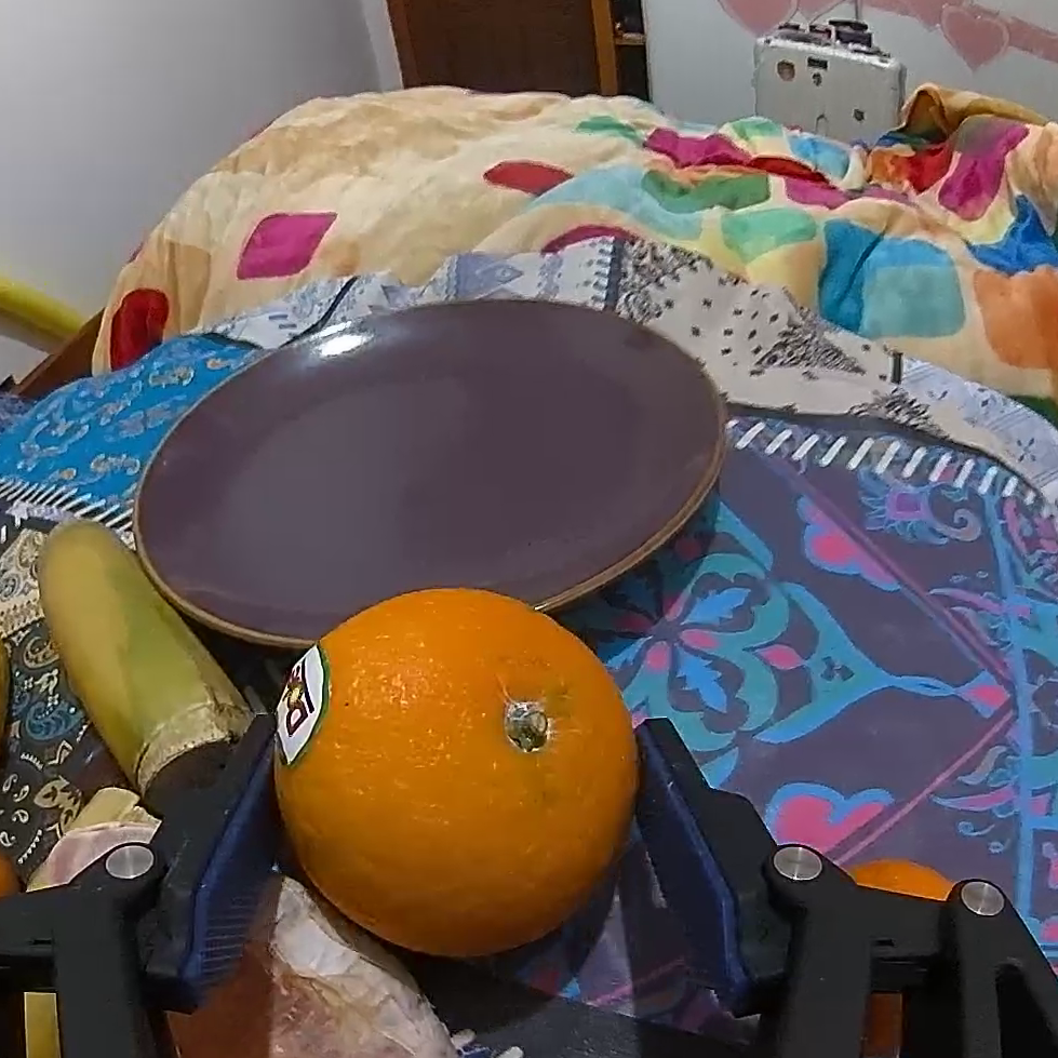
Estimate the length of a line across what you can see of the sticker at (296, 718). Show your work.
Actual size ≈ 1.8 cm
Edge pixels: (284, 759), (319, 649)
Apparent size = √((319 - 284)² + (759 - 649)²) = 115 px
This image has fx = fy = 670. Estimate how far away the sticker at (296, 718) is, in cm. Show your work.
Depth = focal length × actual size / apparent size = 670 × 1.8 / 115 = 10.5 cm
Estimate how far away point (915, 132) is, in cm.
65.9
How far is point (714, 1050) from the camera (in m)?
0.09
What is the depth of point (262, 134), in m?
0.65
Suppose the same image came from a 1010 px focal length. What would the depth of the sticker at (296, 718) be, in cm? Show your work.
Depth = focal length × actual size / apparent size = 1010 × 1.8 / 115 = 15.8 cm
